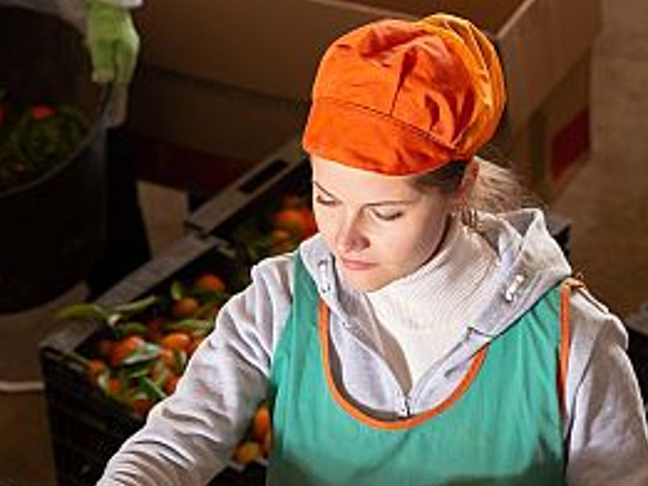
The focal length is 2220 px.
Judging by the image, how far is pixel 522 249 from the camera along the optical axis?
2.69m

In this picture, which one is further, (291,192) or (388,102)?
(291,192)

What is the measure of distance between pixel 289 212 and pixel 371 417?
180 cm

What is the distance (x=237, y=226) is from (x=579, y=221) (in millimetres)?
1291

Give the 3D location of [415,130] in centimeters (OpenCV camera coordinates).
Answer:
(10, -13, 250)

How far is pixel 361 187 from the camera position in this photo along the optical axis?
254 centimetres

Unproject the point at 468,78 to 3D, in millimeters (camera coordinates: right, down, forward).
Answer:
(161, -186, 2530)

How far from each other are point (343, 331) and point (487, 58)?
1.25 feet

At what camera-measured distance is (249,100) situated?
4.95 metres

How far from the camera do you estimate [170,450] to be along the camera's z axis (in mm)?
2786

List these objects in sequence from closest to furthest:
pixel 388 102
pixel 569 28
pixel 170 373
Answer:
1. pixel 388 102
2. pixel 170 373
3. pixel 569 28

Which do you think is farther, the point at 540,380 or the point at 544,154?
the point at 544,154

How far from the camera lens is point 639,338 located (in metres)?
4.53

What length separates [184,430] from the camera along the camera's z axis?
2.81 metres

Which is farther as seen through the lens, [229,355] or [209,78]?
[209,78]

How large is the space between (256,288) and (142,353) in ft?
4.28

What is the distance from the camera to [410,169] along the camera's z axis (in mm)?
2519

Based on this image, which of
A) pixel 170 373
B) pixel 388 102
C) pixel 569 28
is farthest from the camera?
pixel 569 28

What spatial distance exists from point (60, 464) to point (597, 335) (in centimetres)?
183

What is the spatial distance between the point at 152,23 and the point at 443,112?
2.53 meters

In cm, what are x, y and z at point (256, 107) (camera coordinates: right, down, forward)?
(-15, -30, 495)

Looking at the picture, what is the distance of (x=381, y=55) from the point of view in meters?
2.52

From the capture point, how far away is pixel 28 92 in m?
4.73
